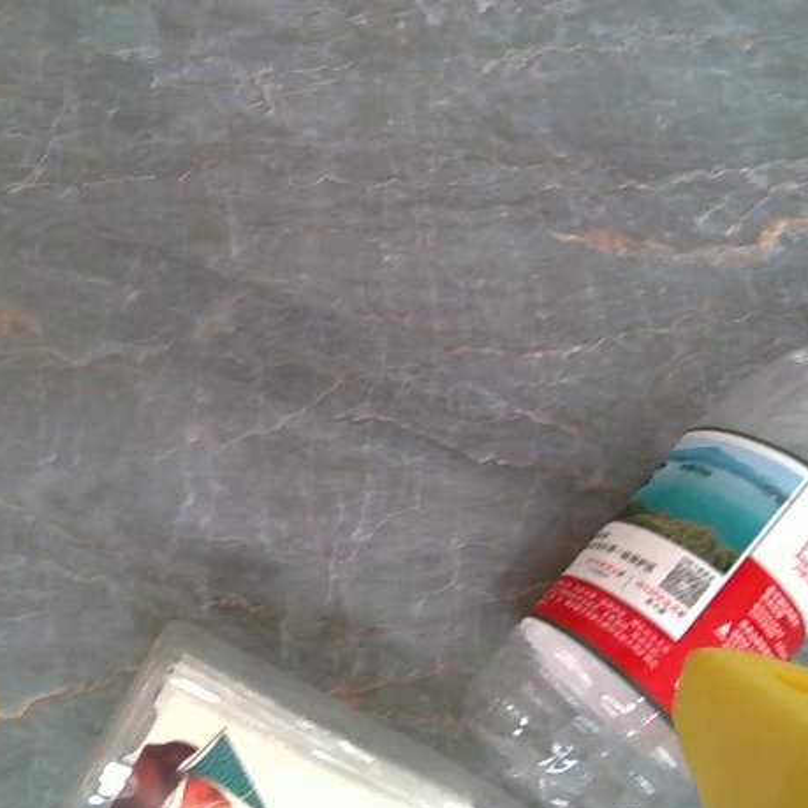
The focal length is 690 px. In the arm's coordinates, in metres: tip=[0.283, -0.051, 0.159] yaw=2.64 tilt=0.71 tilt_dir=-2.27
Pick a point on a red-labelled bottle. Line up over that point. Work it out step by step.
Red-labelled bottle: pixel (719, 581)
Where the gripper would land: (266, 627)
Offset right in the image ~ 0.128 m
Offset up in the image ~ 0.013 m
Image right, in the arm's axes = (cos(yaw), sin(yaw)) = (cos(2.64), sin(2.64)) = (-0.877, 0.481)
Image up, in the arm's axes = (-sin(yaw), cos(yaw)) = (-0.481, -0.877)
Move = offset right * image right + offset up * image up = 0.128 * (-0.877, 0.481) + 0.013 * (-0.481, -0.877) = (-0.119, 0.050) m
Goal = tip + move = (0.283, -0.051) + (-0.119, 0.050) = (0.164, -0.001) m
Length of the move = sqrt((-0.119)**2 + 0.050**2) = 0.129 m
Lined up already (within 0.02 m)? 0.129 >= 0.02, so no
